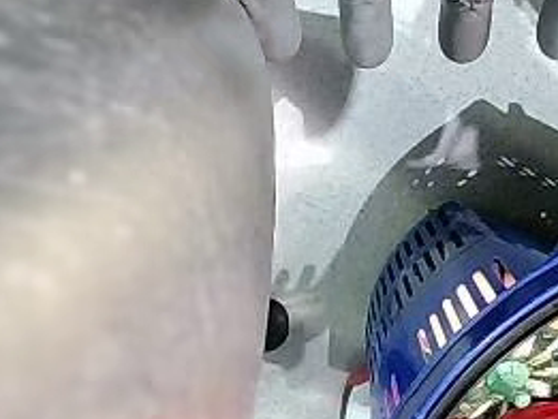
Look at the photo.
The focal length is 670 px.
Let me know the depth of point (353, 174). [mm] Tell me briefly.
It's roughly 698 millimeters from the lens.

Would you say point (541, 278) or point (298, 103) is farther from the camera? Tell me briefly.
Point (298, 103) lies farther out.

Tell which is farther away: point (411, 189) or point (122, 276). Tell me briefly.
I'd go with point (411, 189).

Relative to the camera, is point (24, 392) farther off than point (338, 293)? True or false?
false

